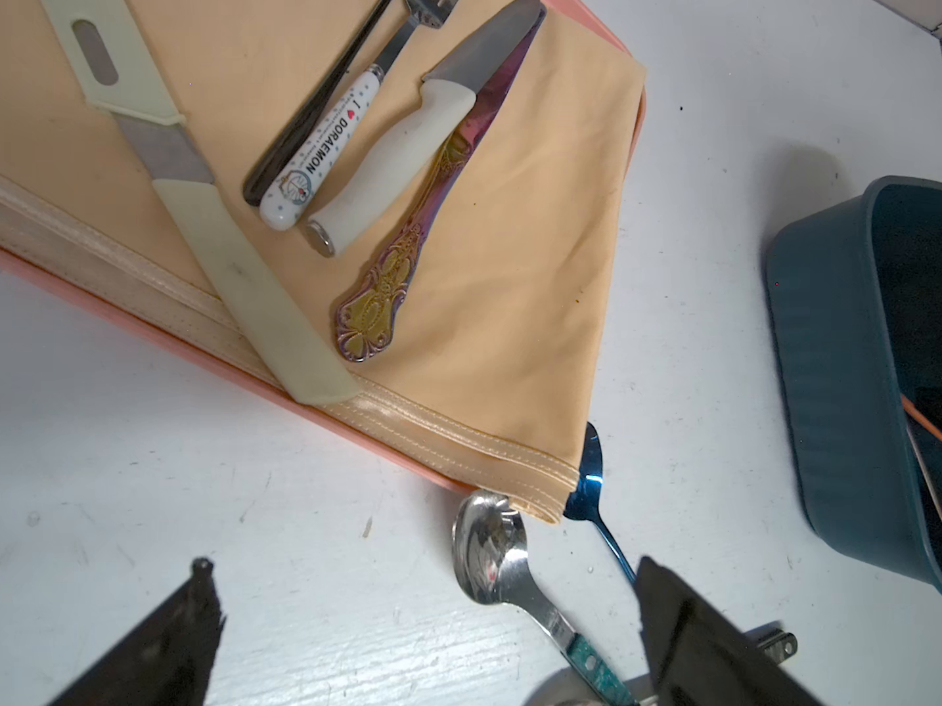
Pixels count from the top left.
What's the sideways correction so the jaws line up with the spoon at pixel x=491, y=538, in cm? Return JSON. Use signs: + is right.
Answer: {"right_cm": 2.7}
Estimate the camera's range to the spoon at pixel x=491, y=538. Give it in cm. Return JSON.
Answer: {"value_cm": 19.3}
